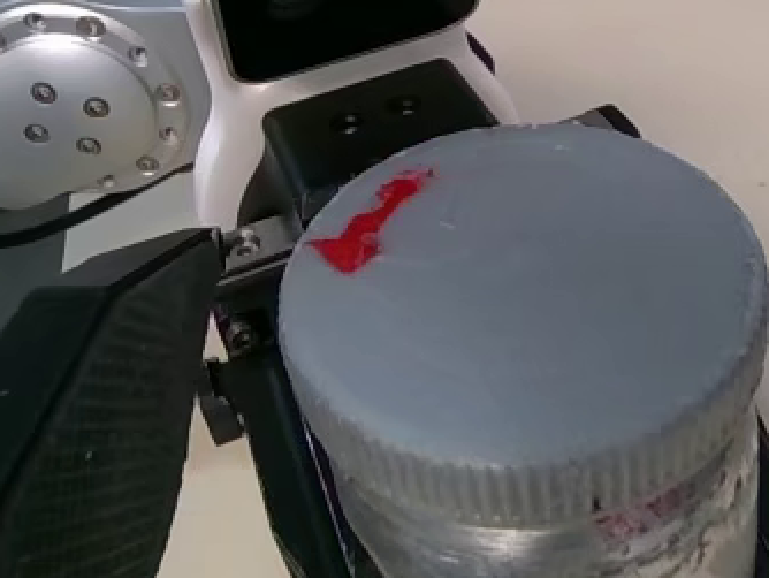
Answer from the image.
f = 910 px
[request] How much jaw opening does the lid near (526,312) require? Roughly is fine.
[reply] ~5 cm.
